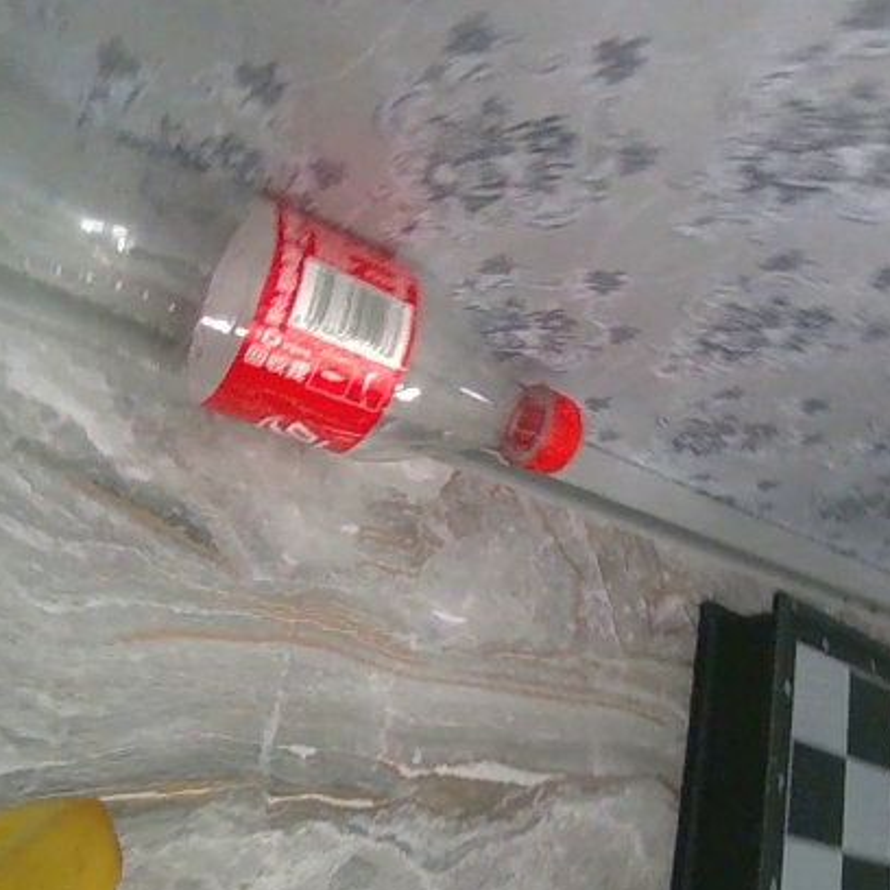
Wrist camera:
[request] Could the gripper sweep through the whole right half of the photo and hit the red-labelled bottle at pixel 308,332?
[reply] no
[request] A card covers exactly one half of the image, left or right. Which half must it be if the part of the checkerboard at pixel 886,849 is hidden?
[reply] right
